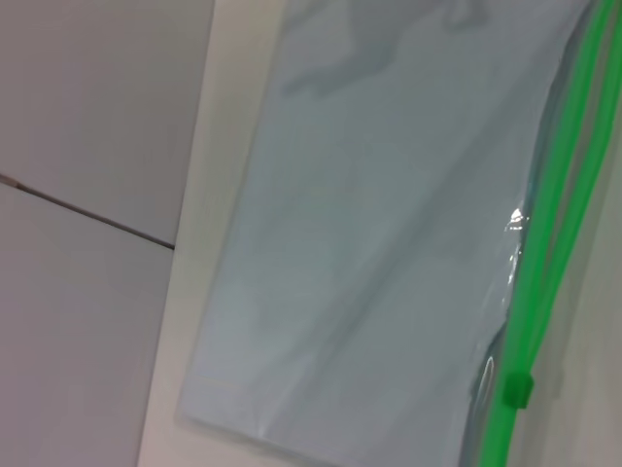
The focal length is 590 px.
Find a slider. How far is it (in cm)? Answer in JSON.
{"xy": [517, 391], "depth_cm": 25.4}
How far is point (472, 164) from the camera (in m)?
0.306
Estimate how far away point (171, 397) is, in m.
0.395
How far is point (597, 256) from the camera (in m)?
0.251
